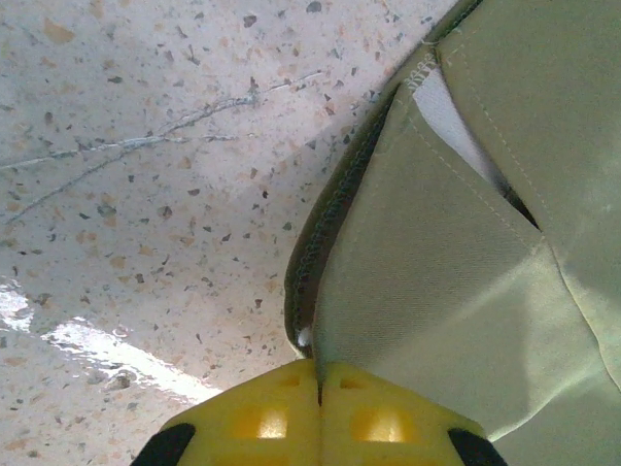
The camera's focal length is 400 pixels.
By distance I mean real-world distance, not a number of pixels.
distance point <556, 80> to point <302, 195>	11 centimeters.
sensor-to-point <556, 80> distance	15 centimeters.
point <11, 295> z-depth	10 centimeters.
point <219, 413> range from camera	7 centimeters.
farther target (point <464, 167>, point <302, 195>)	Point <464, 167>.
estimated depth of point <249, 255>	12 centimeters.
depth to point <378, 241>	14 centimeters.
